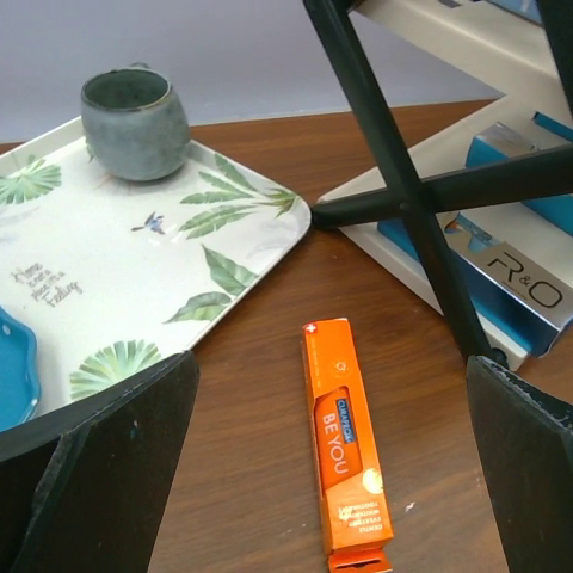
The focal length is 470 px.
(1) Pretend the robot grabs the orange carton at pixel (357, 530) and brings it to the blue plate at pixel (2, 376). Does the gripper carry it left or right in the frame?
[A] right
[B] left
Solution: B
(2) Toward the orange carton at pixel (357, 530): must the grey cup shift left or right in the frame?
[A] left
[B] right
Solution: B
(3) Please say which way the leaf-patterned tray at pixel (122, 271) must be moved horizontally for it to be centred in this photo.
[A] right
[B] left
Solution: A
